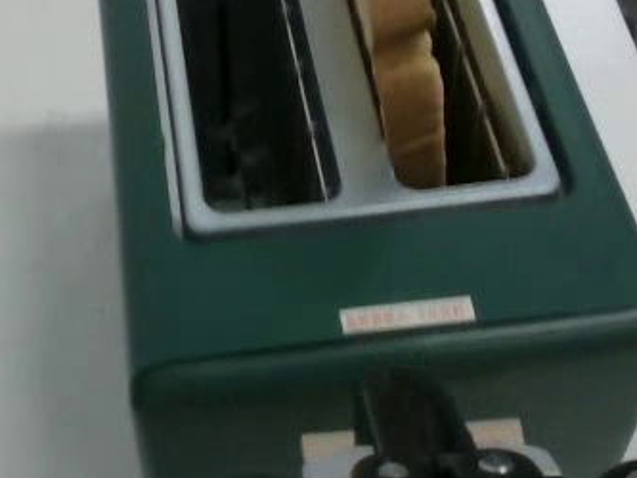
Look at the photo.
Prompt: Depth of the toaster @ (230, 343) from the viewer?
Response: ~0.259 metres

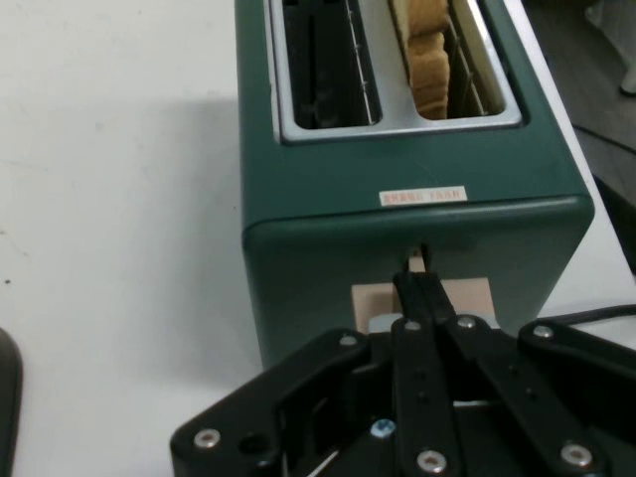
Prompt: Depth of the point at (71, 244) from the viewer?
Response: ~0.395 metres

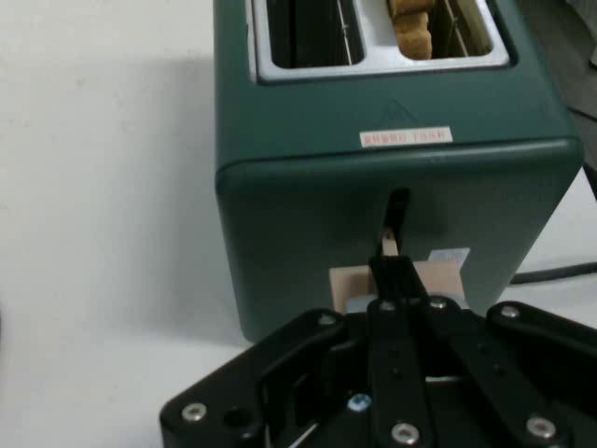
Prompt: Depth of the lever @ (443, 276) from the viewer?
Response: ~0.197 metres

